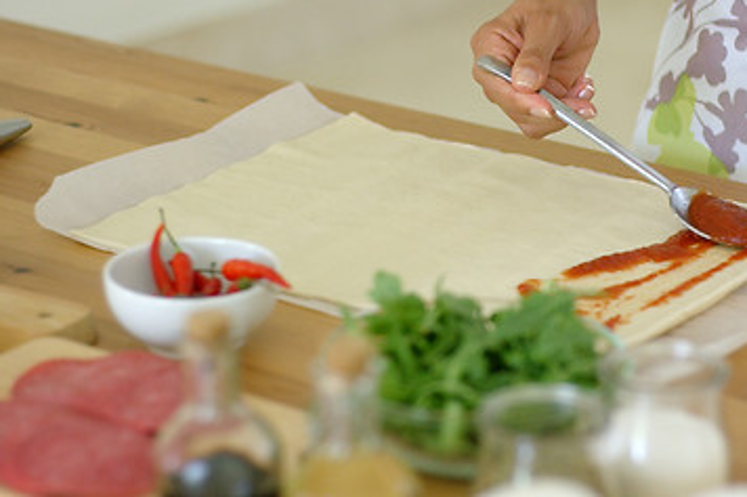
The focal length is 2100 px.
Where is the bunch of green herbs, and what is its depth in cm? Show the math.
Location: (468, 355)
Opposite edges: (385, 365), (594, 340)
Size in pixels = √((594 − 385)² + (365 − 340)²) = 210 px
True size ≈ 9.8 cm
Depth = focal length × true size / size in pixels = 2100 × 9.8 / 210 = 98.0 cm
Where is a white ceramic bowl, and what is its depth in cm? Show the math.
Location: (177, 311)
Opposite edges: (108, 298), (273, 288)
Size in pixels = √((273 − 108)² + (298 − 288)²) = 165 px
True size ≈ 8.5 cm
Depth = focal length × true size / size in pixels = 2100 × 8.5 / 165 = 108.2 cm
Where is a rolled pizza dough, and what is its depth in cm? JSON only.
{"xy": [431, 221], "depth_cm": 126.8}
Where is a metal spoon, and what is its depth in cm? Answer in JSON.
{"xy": [620, 152], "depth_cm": 129.7}
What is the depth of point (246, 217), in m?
1.272
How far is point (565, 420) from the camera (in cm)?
90.7
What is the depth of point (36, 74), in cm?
149.5
